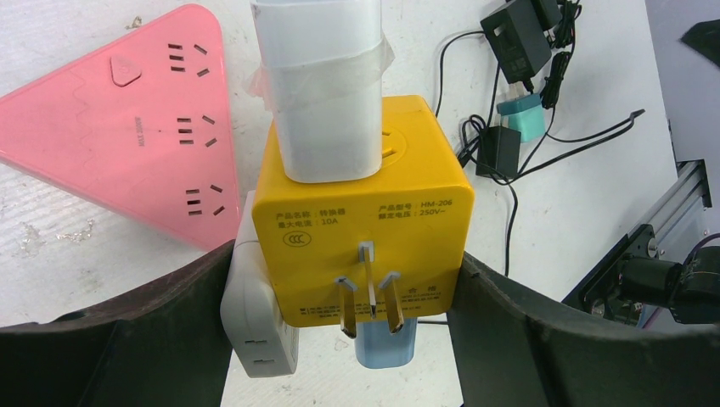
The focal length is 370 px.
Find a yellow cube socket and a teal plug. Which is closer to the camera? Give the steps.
Yellow cube socket: pixel (401, 209), depth ≈ 9.5 cm
Teal plug: pixel (520, 110), depth ≈ 36.9 cm
Compare the depths: 9.5 < 36.9
Closer: yellow cube socket
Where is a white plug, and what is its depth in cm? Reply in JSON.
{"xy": [263, 338], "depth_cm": 11.2}
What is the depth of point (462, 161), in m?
0.357
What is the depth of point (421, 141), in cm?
10.9
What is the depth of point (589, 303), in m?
0.479
